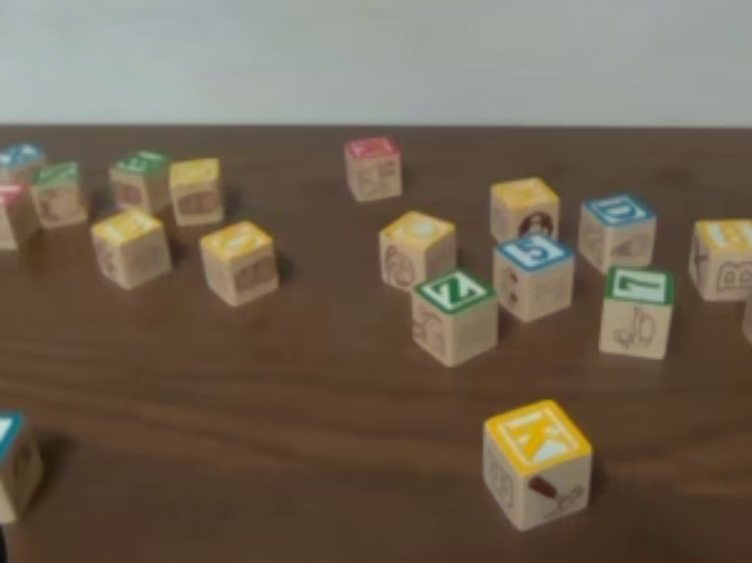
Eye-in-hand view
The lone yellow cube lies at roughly 0.289m from the camera.
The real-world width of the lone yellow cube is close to 0.043m.
